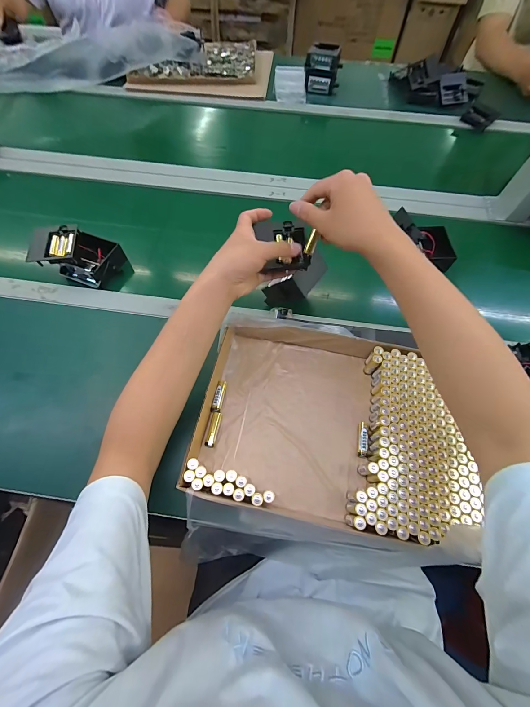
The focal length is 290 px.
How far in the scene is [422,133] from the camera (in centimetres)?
132.4

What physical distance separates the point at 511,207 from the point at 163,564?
957 mm

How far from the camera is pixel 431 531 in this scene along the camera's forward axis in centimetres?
33.5

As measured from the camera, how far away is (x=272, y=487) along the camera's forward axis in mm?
395

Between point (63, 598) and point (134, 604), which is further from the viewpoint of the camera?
point (134, 604)

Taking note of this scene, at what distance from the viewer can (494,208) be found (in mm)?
650

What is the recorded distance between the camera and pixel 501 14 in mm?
971

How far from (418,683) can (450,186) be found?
67.14 inches

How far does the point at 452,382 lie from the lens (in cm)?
31.4

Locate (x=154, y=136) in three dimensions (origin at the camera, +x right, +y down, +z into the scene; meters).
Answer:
(-0.516, -1.009, 1.344)

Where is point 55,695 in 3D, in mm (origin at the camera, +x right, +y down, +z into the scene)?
(-120, 196, 165)

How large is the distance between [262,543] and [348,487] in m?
0.164

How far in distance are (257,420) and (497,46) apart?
1417 millimetres

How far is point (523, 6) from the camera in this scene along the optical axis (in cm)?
100.5

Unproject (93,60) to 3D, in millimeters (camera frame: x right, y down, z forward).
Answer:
(-517, -882, 869)

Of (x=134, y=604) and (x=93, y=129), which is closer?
(x=134, y=604)

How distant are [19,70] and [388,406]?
4.107 feet

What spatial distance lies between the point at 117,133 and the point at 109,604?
5.030 feet

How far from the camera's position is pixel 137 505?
296mm

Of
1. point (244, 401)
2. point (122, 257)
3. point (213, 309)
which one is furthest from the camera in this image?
point (122, 257)

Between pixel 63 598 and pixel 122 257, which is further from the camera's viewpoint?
pixel 122 257

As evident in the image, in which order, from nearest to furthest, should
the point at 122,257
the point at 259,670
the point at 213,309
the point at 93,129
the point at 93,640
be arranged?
the point at 93,640
the point at 259,670
the point at 213,309
the point at 122,257
the point at 93,129

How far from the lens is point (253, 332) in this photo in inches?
18.71
